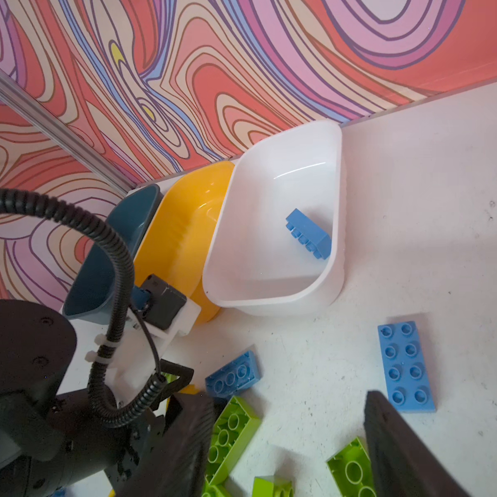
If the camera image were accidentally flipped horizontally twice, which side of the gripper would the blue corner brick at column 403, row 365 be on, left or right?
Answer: Right
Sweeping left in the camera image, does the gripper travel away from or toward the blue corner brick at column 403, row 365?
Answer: Away from
